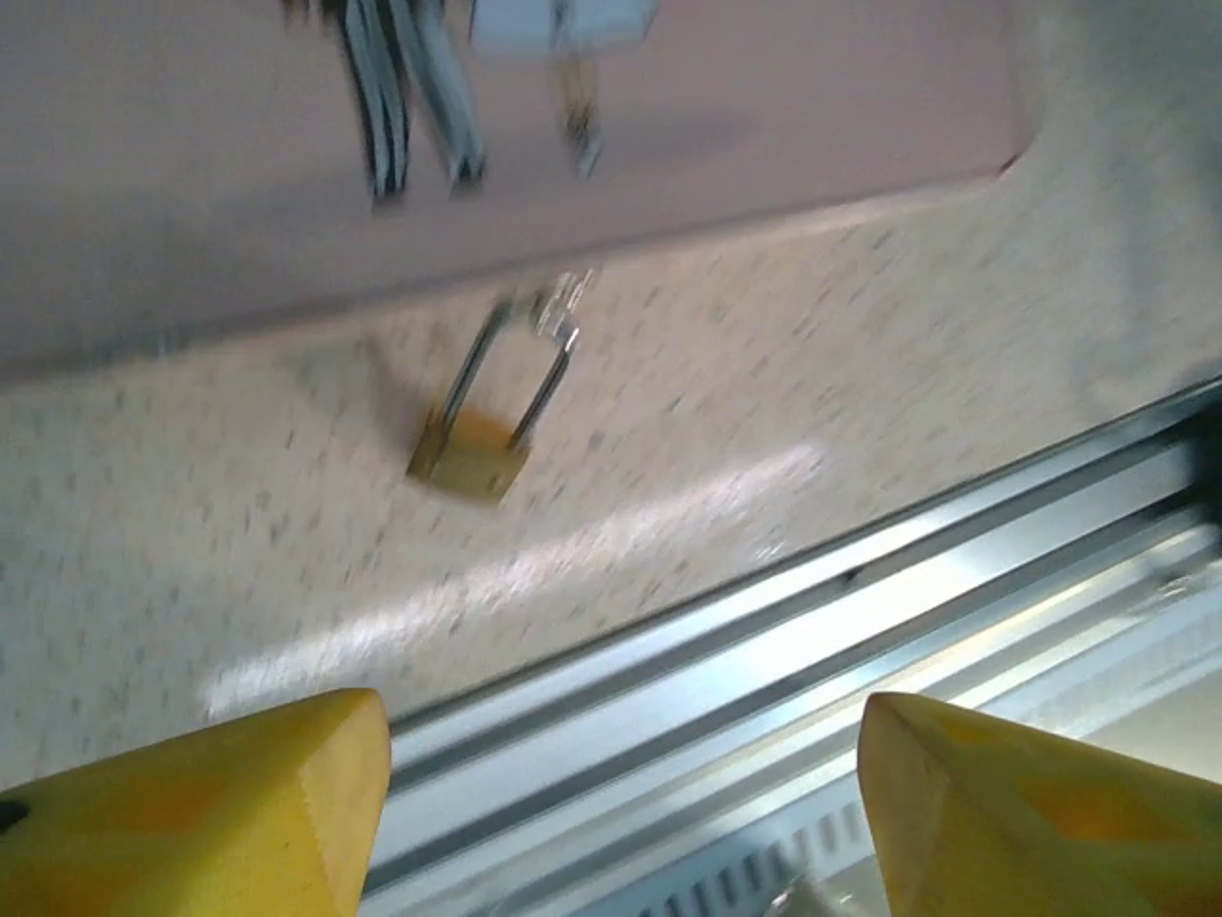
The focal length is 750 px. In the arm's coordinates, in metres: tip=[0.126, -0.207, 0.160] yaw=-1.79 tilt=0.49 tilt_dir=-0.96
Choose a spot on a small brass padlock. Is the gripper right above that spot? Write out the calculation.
Small brass padlock: pixel (470, 455)
Going straight down, the gripper lands at: (463, 517)
Error right in the image ≈ 0.000 m
Error up in the image ≈ 0.022 m
Image right, in the arm's axes = (cos(yaw), sin(yaw)) = (cos(-1.79), sin(-1.79)) = (-0.217, -0.976)
Image up, in the arm's axes = (-sin(yaw), cos(yaw)) = (0.976, -0.217)
Move = error right * image right + error up * image up = 0.000 * (-0.217, -0.976) + 0.022 * (0.976, -0.217) = (0.021, -0.005) m
Goal = tip + move = (0.126, -0.207) + (0.021, -0.005) = (0.147, -0.212) m
Distance to move = sqrt(0.021^2 + (-0.005)^2) = 0.022 m
Lined up (within 0.02 m)? 0.022 >= 0.02, so no
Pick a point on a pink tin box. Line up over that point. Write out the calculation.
Pink tin box: pixel (764, 134)
Going straight down, the gripper lands at: (463, 517)
Error right in the image ≈ 0.052 m
Error up in the image ≈ 0.095 m
Image right, in the arm's axes = (cos(yaw), sin(yaw)) = (cos(-1.79), sin(-1.79)) = (-0.217, -0.976)
Image up, in the arm's axes = (-sin(yaw), cos(yaw)) = (0.976, -0.217)
Move = error right * image right + error up * image up = 0.052 * (-0.217, -0.976) + 0.095 * (0.976, -0.217) = (0.081, -0.071) m
Goal = tip + move = (0.126, -0.207) + (0.081, -0.071) = (0.207, -0.278) m
Distance to move = sqrt(0.081^2 + (-0.071)^2) = 0.108 m
Lined up before the move (within 0.02 m)? 0.108 >= 0.02, so no
